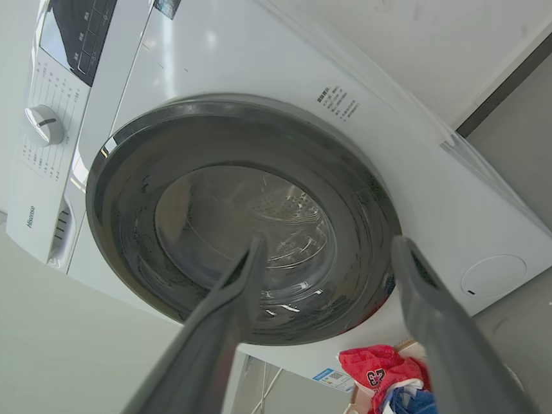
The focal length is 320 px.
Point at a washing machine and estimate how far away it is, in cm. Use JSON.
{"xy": [208, 137], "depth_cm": 38.7}
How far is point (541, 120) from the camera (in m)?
0.781
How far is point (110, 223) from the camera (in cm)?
47.8
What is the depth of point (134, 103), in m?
0.406
